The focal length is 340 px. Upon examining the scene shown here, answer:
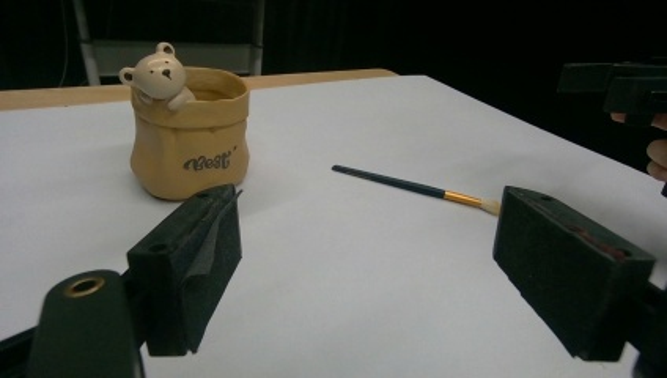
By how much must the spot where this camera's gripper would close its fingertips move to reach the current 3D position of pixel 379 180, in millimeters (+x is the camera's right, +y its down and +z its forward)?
(34, -16, 215)

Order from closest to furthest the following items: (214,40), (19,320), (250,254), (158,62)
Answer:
(19,320) → (158,62) → (250,254) → (214,40)

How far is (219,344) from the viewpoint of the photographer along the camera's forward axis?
0.17 metres

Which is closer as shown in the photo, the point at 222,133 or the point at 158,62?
the point at 158,62

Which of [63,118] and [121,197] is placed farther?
[63,118]

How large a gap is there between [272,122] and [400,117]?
188 millimetres

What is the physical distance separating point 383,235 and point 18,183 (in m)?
0.26

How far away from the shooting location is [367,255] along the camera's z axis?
0.24m

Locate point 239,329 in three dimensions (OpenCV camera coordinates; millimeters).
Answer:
(-50, 74, 179)

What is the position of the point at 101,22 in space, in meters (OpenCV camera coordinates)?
(-0.922, -0.661, 1.342)

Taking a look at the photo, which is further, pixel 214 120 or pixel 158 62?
pixel 214 120

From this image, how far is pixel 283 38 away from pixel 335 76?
1561 millimetres

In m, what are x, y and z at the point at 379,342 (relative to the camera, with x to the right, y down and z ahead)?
(0.025, 0.085, 0.189)

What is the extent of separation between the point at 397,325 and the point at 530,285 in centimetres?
12.6

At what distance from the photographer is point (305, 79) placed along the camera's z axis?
1.955 ft

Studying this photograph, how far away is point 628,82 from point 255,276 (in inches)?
10.79

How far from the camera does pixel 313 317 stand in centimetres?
19.4

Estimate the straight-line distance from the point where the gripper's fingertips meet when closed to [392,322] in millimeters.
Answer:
116

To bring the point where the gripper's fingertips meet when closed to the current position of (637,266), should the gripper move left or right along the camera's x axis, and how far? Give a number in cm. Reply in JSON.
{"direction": "right", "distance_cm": 4.8}

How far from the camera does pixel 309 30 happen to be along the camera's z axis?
206.7cm

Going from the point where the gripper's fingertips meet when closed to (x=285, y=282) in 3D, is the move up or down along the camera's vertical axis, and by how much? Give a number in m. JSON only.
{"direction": "down", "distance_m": 0.050}

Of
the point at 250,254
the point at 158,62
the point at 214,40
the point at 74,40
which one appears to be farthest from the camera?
the point at 214,40

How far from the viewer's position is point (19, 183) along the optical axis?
0.24 meters

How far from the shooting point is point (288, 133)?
1.240ft

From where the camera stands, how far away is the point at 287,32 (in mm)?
2002

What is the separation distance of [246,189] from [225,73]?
0.307 feet

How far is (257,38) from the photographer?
170.4 centimetres
